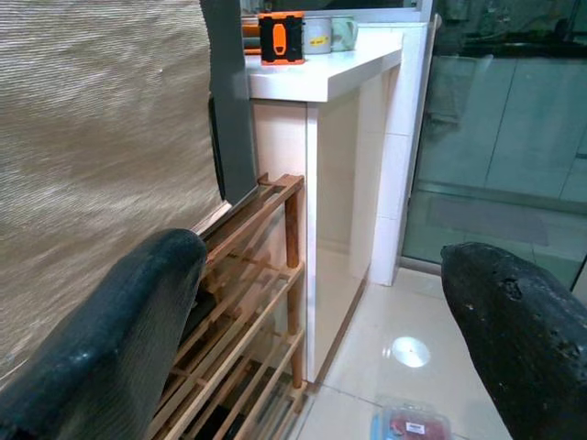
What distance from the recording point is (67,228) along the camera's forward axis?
0.27m

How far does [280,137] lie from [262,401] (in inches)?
19.91

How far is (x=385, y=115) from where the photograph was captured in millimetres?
975

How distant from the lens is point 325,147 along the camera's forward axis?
2.087 ft

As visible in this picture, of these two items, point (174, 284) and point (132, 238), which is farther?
point (132, 238)

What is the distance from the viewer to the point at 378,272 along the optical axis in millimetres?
1194

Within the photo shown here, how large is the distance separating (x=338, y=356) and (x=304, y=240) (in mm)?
445

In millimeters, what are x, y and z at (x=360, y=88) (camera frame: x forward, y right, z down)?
(765, 137, -270)

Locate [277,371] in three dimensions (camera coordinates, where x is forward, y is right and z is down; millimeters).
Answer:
(754, -36, 314)

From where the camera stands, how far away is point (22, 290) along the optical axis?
0.25 m

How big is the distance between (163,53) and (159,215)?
0.14 m

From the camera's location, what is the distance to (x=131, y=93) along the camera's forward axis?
0.29 metres

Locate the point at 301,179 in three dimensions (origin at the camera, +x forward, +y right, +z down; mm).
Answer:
(634, 11, -67)

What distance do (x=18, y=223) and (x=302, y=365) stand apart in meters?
0.73

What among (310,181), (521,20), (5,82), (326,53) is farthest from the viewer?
(521,20)

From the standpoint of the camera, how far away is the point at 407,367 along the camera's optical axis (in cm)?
96.0

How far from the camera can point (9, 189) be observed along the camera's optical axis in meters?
0.23

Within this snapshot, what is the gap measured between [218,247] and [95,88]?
0.767ft

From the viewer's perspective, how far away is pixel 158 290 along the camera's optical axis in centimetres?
7.1

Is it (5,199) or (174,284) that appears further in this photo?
(5,199)

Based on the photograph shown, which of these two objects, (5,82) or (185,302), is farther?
(5,82)

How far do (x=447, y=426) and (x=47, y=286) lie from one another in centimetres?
87.7

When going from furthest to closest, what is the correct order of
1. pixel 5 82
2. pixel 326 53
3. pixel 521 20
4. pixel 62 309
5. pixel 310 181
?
pixel 521 20 → pixel 326 53 → pixel 310 181 → pixel 62 309 → pixel 5 82
